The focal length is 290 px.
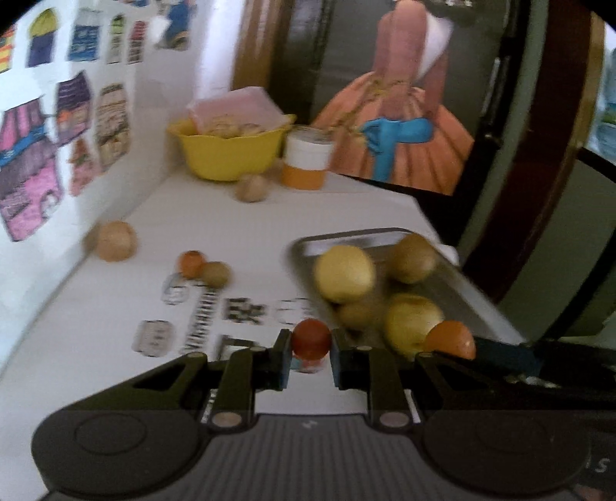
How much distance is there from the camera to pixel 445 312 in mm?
293

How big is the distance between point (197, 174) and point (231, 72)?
0.797 ft

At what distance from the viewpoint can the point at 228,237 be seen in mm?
337

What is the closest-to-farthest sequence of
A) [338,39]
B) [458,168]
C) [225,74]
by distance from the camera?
[225,74] < [338,39] < [458,168]

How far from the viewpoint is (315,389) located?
0.665 feet

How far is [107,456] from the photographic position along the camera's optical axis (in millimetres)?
37

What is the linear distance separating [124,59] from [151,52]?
0.073 metres

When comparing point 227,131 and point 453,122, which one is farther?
point 453,122

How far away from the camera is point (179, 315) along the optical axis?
0.231 metres

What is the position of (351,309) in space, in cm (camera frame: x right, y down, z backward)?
(3.6, 3.6, -24.8)

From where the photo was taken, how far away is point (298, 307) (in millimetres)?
269

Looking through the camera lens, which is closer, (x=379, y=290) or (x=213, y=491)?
(x=213, y=491)

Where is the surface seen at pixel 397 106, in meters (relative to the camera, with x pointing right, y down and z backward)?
(0.264, -0.490, -0.737)

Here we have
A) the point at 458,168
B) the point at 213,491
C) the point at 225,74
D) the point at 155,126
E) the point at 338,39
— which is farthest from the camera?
the point at 458,168

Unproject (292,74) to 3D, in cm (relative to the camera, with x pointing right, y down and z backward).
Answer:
(-4.9, -52.7, -64.8)

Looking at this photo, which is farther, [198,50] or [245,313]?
[198,50]

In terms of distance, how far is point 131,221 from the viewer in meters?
0.325

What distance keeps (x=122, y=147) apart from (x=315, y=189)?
1.056ft

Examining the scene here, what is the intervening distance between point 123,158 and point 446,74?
90.5cm

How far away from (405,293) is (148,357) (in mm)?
266

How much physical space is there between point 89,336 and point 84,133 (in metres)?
0.194

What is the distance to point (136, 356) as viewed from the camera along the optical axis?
7.35 inches

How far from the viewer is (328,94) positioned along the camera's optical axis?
2.293 feet
